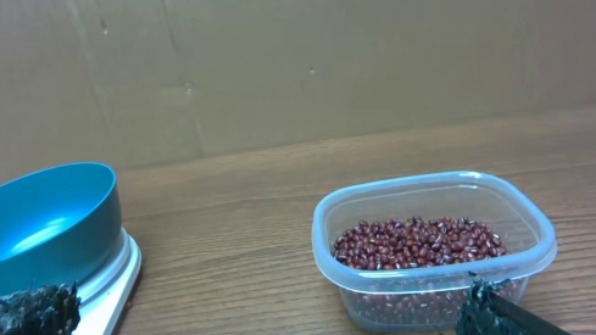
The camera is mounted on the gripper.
> Which is the more distant of the spot at 104,124 and the spot at 110,296?
The spot at 104,124
> From this vantage point, how far off is the spot at 146,87 (cm)?
59.1 cm
> In the actual world, the spot at 228,73 is how far from the spot at 418,51 (cm)?
27.7 cm
> Check which of the spot at 121,297 and the spot at 418,51 is farther from the camera.
The spot at 418,51
> Say the depth of the spot at 62,155. Use cm.
63.8 cm
> Find the distance between the spot at 62,155 and the spot at 110,296. Use cm.
40.2 cm
> Can you tell how far the spot at 228,73 is from the camera (cm)?
58.3 cm
> If you measured straight from the spot at 121,297 to the spot at 104,124 with a ruler, what would you get (cm)?
36.7 cm
